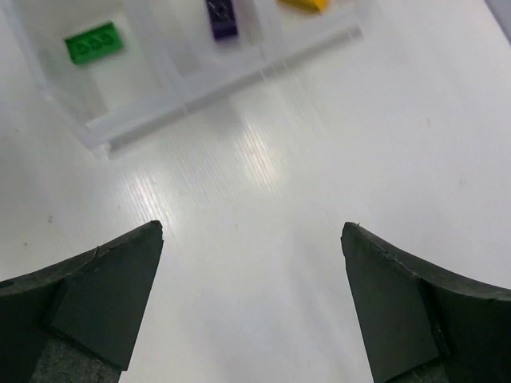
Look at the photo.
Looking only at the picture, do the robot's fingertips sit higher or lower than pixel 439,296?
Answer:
Higher.
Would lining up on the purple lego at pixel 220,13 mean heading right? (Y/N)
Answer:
N.
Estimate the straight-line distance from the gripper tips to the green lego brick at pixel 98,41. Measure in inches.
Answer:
14.1 inches.
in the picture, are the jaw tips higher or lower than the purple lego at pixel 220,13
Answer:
Lower.
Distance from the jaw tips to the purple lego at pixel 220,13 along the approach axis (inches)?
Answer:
11.8 inches.
